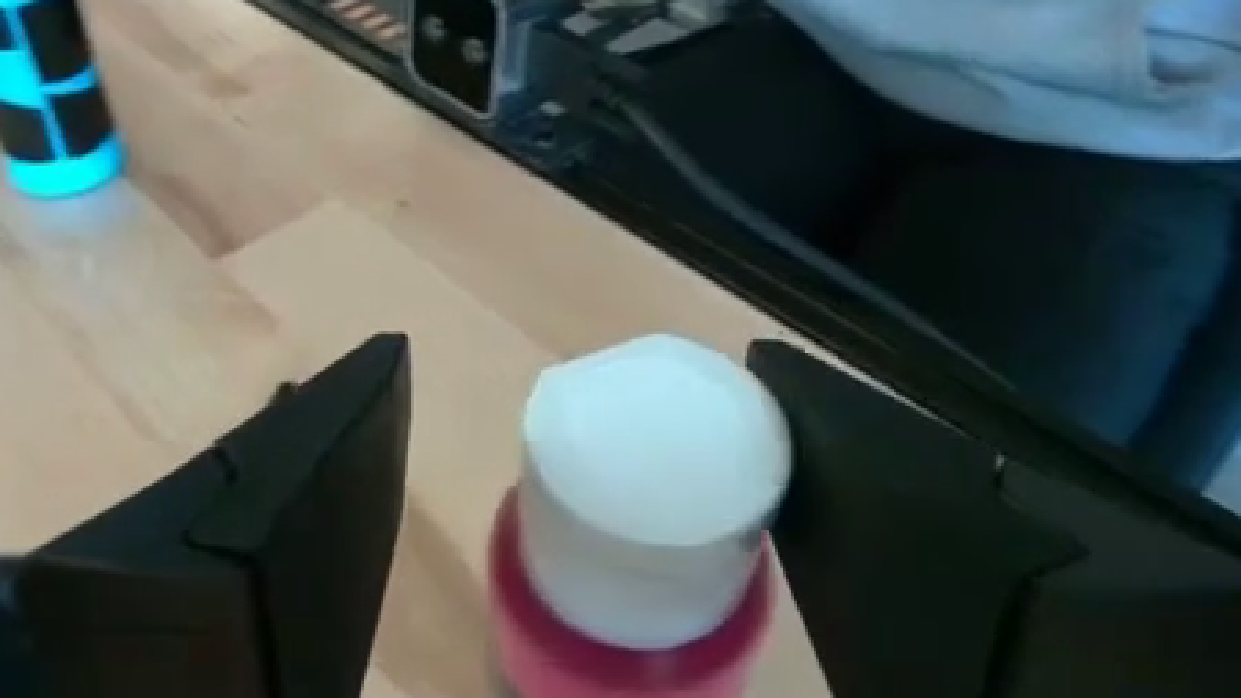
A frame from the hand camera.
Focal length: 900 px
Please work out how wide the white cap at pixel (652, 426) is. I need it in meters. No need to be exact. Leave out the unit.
0.02
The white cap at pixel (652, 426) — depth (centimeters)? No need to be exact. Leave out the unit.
9
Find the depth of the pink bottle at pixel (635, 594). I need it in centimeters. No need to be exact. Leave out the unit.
9
